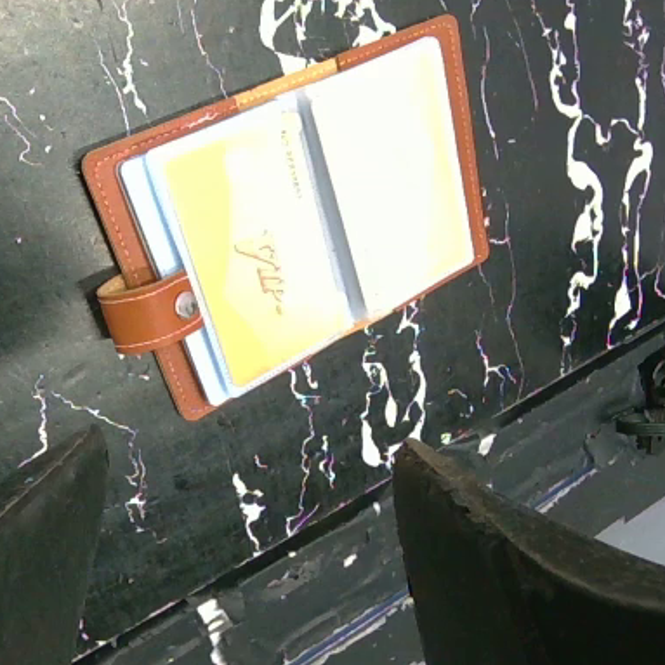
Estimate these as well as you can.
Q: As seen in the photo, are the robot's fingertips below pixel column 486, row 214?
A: yes
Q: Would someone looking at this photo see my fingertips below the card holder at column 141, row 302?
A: yes
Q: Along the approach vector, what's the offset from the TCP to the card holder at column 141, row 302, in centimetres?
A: 7.3
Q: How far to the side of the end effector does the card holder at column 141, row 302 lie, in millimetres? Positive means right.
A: -35
